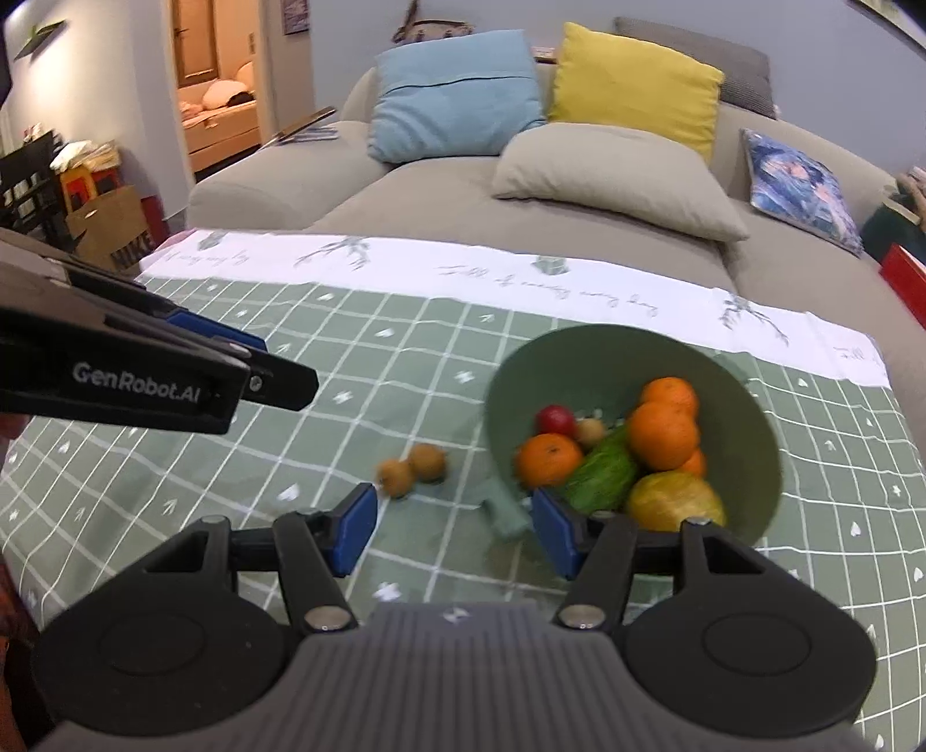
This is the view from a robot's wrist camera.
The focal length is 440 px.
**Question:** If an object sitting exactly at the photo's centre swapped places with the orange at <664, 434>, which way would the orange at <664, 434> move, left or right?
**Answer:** left

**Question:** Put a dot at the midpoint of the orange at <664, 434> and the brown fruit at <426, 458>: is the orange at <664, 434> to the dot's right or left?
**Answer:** right

